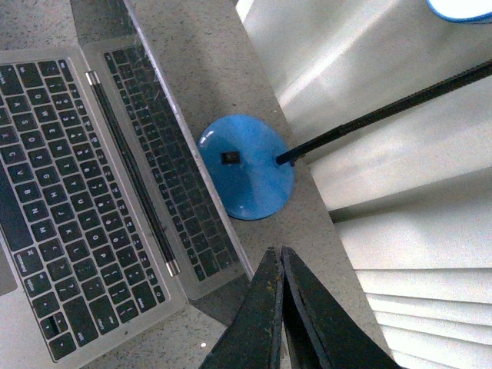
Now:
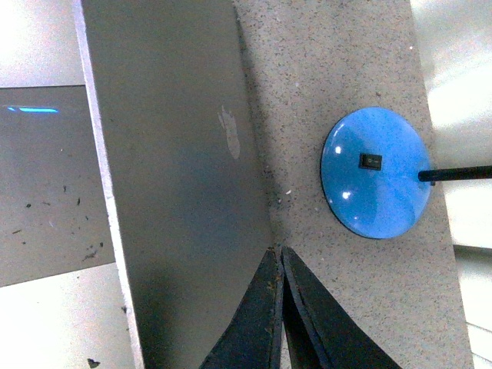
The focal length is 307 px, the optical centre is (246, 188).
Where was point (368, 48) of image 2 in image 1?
[217, 70]
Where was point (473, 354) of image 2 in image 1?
[366, 293]
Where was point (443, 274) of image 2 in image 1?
[324, 235]
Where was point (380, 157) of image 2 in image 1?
[237, 152]
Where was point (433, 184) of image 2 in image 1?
[293, 164]
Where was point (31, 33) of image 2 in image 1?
out of view
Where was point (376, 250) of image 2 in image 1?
[261, 228]
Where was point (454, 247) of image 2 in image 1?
[329, 212]
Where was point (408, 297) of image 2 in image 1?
hidden
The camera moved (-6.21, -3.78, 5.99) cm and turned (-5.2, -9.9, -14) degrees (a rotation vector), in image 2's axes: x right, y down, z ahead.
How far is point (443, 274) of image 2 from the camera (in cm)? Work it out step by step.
Same point in image 1: (324, 235)
Lens distortion: small
Corrected for the turn = (324, 235) rotated by (5.2, 9.9, 14) degrees = (370, 234)
Shift in x = 370 - 443 = -73 px
Pixels from centre = 370 - 246 = 124 px
Depth = (focal length * move right - pixels from centre * move ahead) / shift = (307 * (-6.21) - 124 * 5.99) / (-73) = (-1906.47 - 742.76) / (-73) = -2649.23 / (-73) = 36.3 cm
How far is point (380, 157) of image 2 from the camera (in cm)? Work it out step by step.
Same point in image 1: (237, 152)
Lens distortion: small
Corrected for the turn = (237, 152) rotated by (5.2, 9.9, 14) degrees = (303, 128)
Shift in x = 303 - 380 = -77 px
Pixels from centre = 303 - 246 = 57 px
Depth = (focal length * move right - pixels from centre * move ahead) / shift = (307 * (-6.21) - 57 * 5.99) / (-77) = (-1906.47 - 341.43) / (-77) = -2247.9 / (-77) = 29.2 cm
